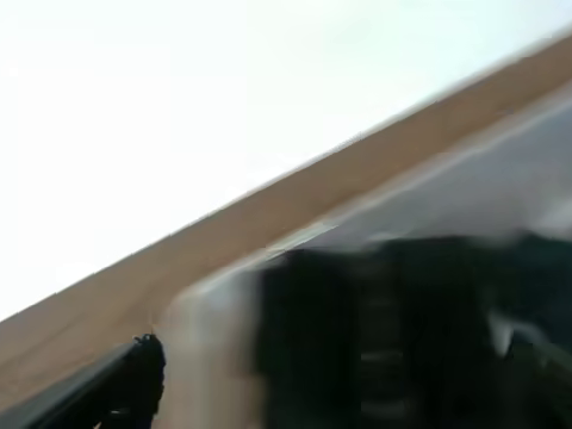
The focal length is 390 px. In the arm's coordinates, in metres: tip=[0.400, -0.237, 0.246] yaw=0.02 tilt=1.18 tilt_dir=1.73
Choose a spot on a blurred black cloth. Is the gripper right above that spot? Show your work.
Blurred black cloth: pixel (383, 322)
Spot straight below the gripper: below the picture
Offset right in the picture ~ -0.010 m
Offset up in the picture ~ 0.078 m
Picture right, in the arm's axes = (cos(yaw), sin(yaw)) = (cos(0.02), sin(0.02)) = (1.000, 0.020)
Picture up, in the arm's axes = (-sin(yaw), cos(yaw)) = (-0.020, 1.000)
Move = offset right * picture right + offset up * picture up = -0.010 * (1.000, 0.020) + 0.078 * (-0.020, 1.000) = (-0.012, 0.078) m
Goal = tip + move = (0.400, -0.237) + (-0.012, 0.078) = (0.388, -0.159) m
Distance to move = sqrt((-0.012)**2 + 0.078**2) = 0.079 m
Lined up (within 0.02 m)? 0.079 >= 0.02, so no
